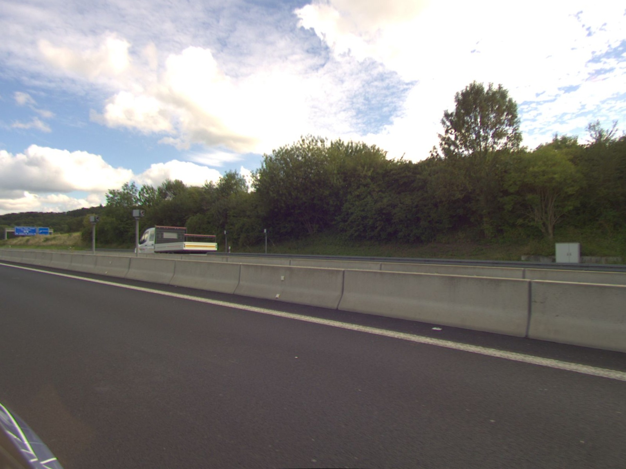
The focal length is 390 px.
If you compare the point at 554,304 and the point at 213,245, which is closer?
the point at 554,304

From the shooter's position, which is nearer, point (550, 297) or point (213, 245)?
point (550, 297)

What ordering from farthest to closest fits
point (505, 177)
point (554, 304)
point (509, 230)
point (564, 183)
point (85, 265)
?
point (509, 230)
point (505, 177)
point (564, 183)
point (85, 265)
point (554, 304)

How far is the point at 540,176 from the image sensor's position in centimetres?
2280

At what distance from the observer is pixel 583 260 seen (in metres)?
21.2

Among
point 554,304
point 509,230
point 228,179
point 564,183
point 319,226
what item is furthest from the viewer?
point 228,179

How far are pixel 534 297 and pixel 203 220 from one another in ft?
154

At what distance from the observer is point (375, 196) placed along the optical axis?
32960 millimetres

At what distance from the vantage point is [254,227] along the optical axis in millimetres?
41018

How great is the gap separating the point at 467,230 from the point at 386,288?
2329 centimetres

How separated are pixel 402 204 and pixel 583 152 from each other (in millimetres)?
12471

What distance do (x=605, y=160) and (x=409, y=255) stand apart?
43.1 feet

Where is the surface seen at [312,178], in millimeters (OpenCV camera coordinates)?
(3, -4979, 35746)

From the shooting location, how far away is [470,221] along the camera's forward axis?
28.8 metres

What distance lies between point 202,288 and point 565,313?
8.96 metres

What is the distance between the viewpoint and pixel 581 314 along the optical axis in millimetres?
5121

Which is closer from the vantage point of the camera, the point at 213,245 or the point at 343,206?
the point at 213,245

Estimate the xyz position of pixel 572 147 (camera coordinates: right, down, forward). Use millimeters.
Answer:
(17410, -5642, 25576)

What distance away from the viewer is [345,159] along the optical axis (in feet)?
128

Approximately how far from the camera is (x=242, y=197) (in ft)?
165

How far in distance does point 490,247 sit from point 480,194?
4.27 meters

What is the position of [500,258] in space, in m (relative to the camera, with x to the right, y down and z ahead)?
(11.52, 1.45, 23.54)

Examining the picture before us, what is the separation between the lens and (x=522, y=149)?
24856 millimetres
